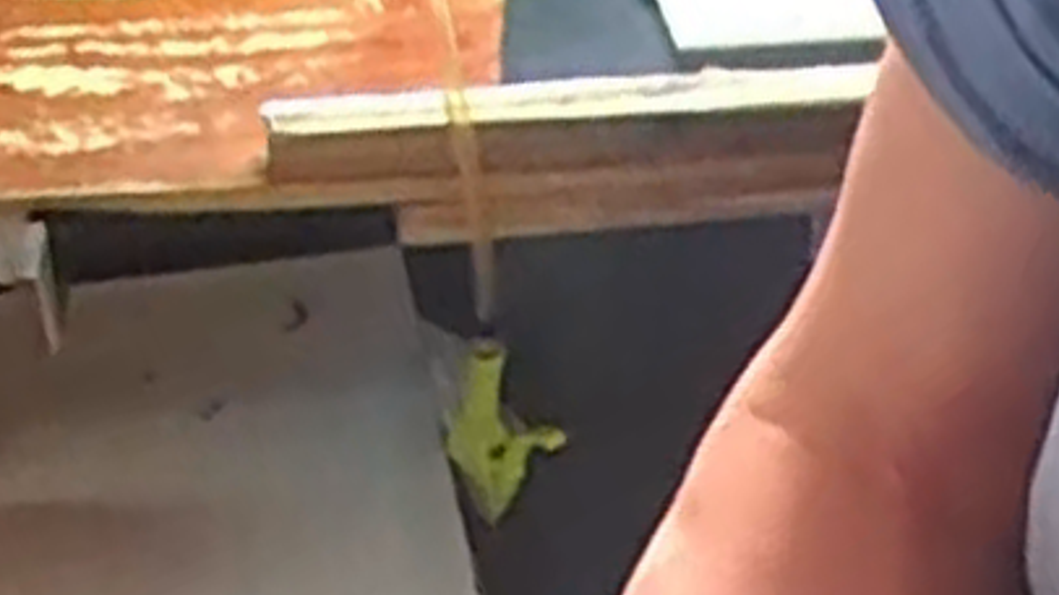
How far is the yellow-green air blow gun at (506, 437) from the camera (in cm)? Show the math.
Endpoints: (481, 341), (492, 526)
Physical size: about 9.8 cm
Size in the image = sqrt((492 - 481)^2 + (526 - 341)^2) = 185 px
Focal length: about 1750 px
Distance from the camera = focal length * physical size / size in the image = 1750 * 9.8 / 185 = 92.7 cm
